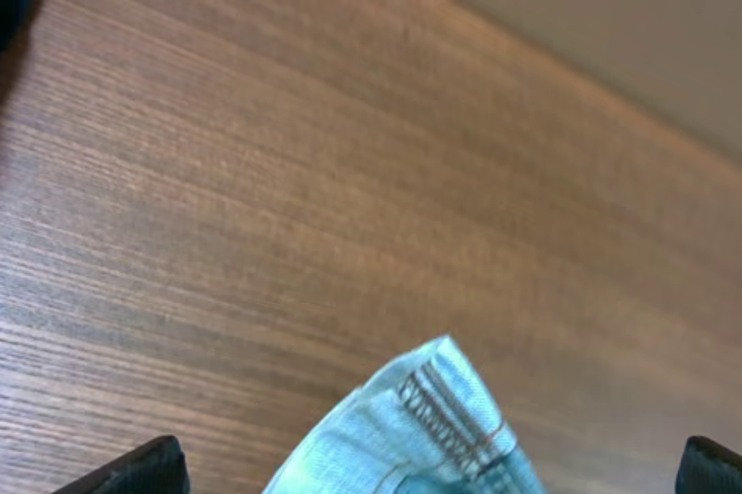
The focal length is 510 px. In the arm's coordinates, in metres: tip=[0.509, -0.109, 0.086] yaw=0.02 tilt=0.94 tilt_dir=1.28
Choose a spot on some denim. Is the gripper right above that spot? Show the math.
Denim: at (407, 485)
Where the gripper would land: (328, 484)
Gap right in the picture ~ 0.029 m
Gap up in the picture ~ 0.000 m
Picture right, in the arm's axes = (cos(yaw), sin(yaw)) = (cos(0.02), sin(0.02)) = (1.000, 0.020)
Picture up, in the arm's axes = (-sin(yaw), cos(yaw)) = (-0.020, 1.000)
Move = gap right * picture right + gap up * picture up = 0.029 * (1.000, 0.020) + 0.000 * (-0.020, 1.000) = (0.029, 0.001) m
Goal = tip + move = (0.509, -0.109) + (0.029, 0.001) = (0.538, -0.108) m
Distance to move = sqrt(0.029**2 + 0.001**2) = 0.029 m
Lined up (within 0.02 m)? 0.029 >= 0.02, so no
